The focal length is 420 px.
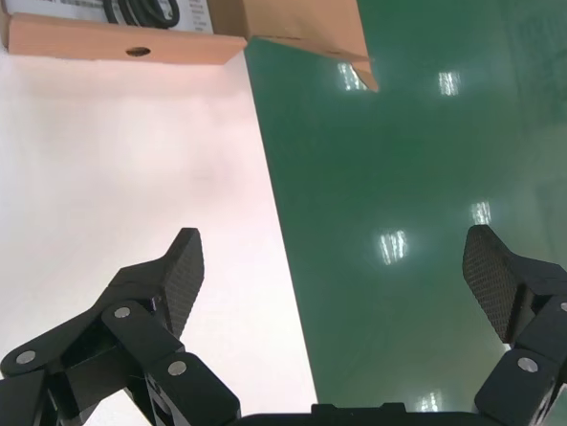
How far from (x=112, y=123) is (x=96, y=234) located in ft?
0.291

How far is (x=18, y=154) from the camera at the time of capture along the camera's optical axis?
0.989ft

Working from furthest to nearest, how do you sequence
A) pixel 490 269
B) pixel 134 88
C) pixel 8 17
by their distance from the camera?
pixel 134 88 → pixel 8 17 → pixel 490 269

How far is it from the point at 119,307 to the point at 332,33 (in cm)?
39.5

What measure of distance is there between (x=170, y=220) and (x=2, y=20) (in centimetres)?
17.7

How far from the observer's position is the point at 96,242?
1.061 feet

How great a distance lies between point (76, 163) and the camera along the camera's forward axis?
0.322m

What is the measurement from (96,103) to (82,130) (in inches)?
0.99

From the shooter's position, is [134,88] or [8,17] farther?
[134,88]

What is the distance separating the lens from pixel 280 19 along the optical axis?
38.7cm

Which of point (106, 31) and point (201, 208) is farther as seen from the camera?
point (201, 208)

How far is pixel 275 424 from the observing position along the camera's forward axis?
6.7 cm

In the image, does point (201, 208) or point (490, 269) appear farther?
point (201, 208)

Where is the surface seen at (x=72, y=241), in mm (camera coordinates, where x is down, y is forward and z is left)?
(21, 314, 154)

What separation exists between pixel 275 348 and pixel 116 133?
0.239m

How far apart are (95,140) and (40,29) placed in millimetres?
83

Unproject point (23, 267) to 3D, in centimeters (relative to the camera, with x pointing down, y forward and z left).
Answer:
(3.7, 29.4, 17.7)

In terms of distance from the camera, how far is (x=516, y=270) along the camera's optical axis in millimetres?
112

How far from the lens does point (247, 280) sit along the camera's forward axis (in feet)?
1.287

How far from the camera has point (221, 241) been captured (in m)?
0.383

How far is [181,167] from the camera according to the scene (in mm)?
370

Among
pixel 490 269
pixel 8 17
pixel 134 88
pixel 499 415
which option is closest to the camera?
pixel 499 415

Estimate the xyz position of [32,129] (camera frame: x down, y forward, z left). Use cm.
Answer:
(-5.9, 30.9, 17.8)
